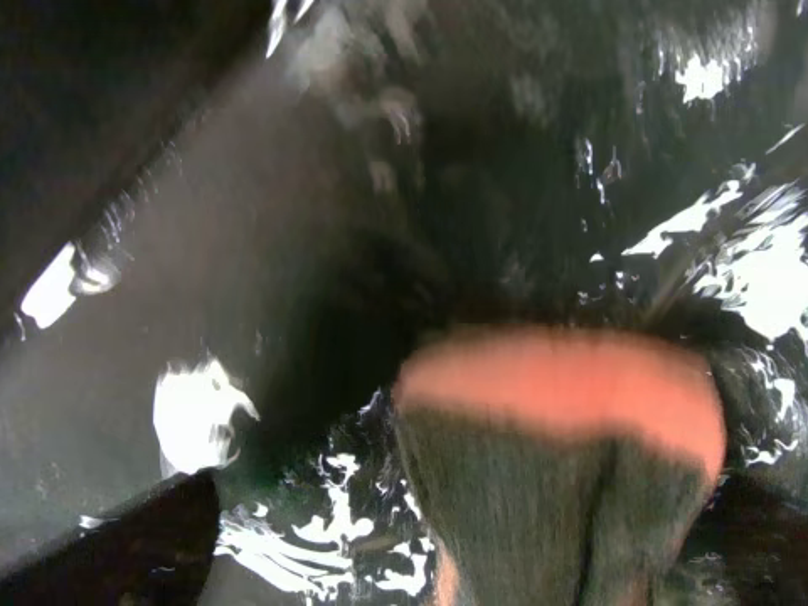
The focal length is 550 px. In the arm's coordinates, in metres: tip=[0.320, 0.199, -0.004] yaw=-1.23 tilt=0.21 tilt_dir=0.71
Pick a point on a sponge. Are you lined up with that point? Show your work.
Sponge: at (556, 396)
Spot straight below the gripper: (467, 498)
Error right in the image: about 0.014 m
Error up in the image: about 0.025 m
Image right, in the arm's axes = (cos(yaw), sin(yaw)) = (cos(-1.23), sin(-1.23)) = (0.334, -0.942)
Image up, in the arm's axes = (-sin(yaw), cos(yaw)) = (0.942, 0.334)
Move = error right * image right + error up * image up = 0.014 * (0.334, -0.942) + 0.025 * (0.942, 0.334) = (0.028, -0.005) m
Goal = tip + move = (0.320, 0.199) + (0.028, -0.005) = (0.348, 0.194) m
Distance to move = sqrt(0.028^2 + (-0.005)^2) = 0.028 m
Lined up (within 0.02 m)? 0.028 >= 0.02, so no
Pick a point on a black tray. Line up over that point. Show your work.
Black tray: at (133, 217)
Spot straight below the gripper: (467, 498)
Error right in the image: about -0.055 m
Error up in the image: about 0.047 m
Image right, in the arm's axes = (cos(yaw), sin(yaw)) = (cos(-1.23), sin(-1.23)) = (0.334, -0.942)
Image up, in the arm's axes = (-sin(yaw), cos(yaw)) = (0.942, 0.334)
Move = error right * image right + error up * image up = -0.055 * (0.334, -0.942) + 0.047 * (0.942, 0.334) = (0.026, 0.068) m
Goal = tip + move = (0.320, 0.199) + (0.026, 0.068) = (0.346, 0.267) m
Distance to move = sqrt(0.026^2 + 0.068^2) = 0.073 m
Lined up already (within 0.02 m)? 0.073 >= 0.02, so no
